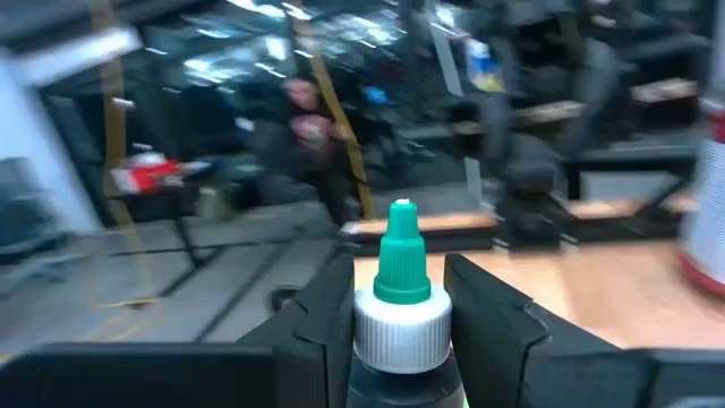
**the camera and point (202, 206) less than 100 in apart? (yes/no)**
no

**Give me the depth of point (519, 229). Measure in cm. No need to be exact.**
roughly 64 cm

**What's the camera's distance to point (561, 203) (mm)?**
roughly 654 mm

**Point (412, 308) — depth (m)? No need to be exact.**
roughly 0.08 m

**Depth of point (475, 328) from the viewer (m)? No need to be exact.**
roughly 0.08 m

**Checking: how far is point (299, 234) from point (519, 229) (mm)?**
roughly 2772 mm

